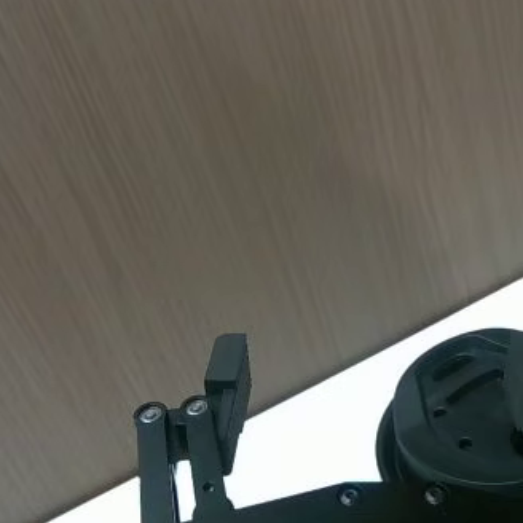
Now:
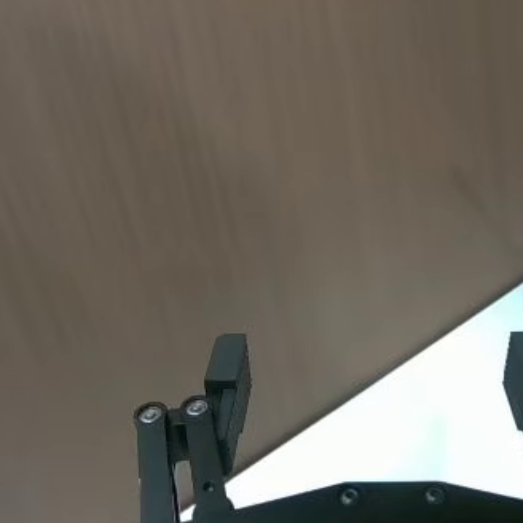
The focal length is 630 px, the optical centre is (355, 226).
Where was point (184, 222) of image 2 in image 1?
[367, 61]
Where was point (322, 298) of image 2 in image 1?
[514, 155]
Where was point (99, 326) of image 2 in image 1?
[285, 165]
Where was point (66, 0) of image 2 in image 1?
out of view
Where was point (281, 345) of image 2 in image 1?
[467, 202]
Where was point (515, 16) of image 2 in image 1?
out of view
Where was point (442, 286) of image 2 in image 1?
out of view
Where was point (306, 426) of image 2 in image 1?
[492, 292]
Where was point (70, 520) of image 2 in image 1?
[262, 352]
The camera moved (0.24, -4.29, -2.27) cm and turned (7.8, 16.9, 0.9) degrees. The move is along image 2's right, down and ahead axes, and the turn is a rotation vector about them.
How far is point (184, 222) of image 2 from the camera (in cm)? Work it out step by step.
In image 1: (367, 61)
Lens distortion: small
Without the rotation = (367, 61) rotated by (-7.8, -16.9, -0.9) degrees = (177, 147)
Disparity in y = 147 − 222 = -75 px
Pixels from centre = 147 − 226 = -79 px
Depth = (focal length × move down − pixels from centre × move ahead) / disparity = (630 × (-4.29) − (-79) × (-2.27)) / (-75) = (-2702.7 − 179.33) / (-75) = -2882.03 / (-75) = 38.4 cm
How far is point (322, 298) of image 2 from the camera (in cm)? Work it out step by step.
In image 1: (514, 155)
Lens distortion: small
Without the rotation = (514, 155) rotated by (-7.8, -16.9, -0.9) degrees = (324, 242)
Disparity in y = 242 − 298 = -56 px
Pixels from centre = 242 − 226 = 16 px
Depth = (focal length × move down − pixels from centre × move ahead) / disparity = (630 × (-4.29) − 16 × (-2.27)) / (-56) = (-2702.7 − (-36.32)) / (-56) = -2666.38 / (-56) = 47.6 cm
